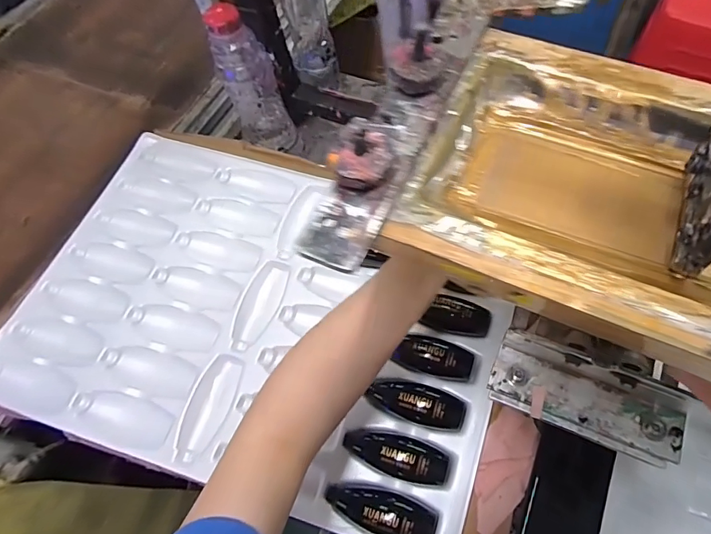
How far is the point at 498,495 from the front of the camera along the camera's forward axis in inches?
16.88

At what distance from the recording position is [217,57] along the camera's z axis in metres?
0.557

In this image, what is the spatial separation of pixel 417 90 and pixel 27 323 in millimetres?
565

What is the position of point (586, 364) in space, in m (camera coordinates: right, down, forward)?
(0.163, 0.068, 0.301)

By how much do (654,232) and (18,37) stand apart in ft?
3.881

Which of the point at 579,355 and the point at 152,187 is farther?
the point at 152,187

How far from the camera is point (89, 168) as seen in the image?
32.82 inches

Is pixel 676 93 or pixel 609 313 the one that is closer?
pixel 609 313

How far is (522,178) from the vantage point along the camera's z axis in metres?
0.251

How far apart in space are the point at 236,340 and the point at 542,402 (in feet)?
1.120

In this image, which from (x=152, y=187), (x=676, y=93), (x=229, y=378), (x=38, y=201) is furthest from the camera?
(x=38, y=201)

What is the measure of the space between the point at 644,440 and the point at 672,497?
154 millimetres

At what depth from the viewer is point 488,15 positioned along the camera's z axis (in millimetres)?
272

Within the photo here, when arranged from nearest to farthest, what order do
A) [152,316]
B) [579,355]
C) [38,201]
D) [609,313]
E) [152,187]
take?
[609,313]
[579,355]
[152,316]
[152,187]
[38,201]

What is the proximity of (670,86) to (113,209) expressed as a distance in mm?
640

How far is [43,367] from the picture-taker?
0.570 metres

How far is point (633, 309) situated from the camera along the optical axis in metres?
0.184

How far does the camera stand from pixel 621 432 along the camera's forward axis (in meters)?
0.305

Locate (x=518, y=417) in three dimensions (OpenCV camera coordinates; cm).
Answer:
(16.4, 14.9, 43.9)

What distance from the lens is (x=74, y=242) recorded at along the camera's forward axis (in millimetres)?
639

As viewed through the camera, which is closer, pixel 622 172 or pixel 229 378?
pixel 622 172

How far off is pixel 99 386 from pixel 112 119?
0.508 meters

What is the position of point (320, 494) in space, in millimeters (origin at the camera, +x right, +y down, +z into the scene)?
(-29, 218, 455)
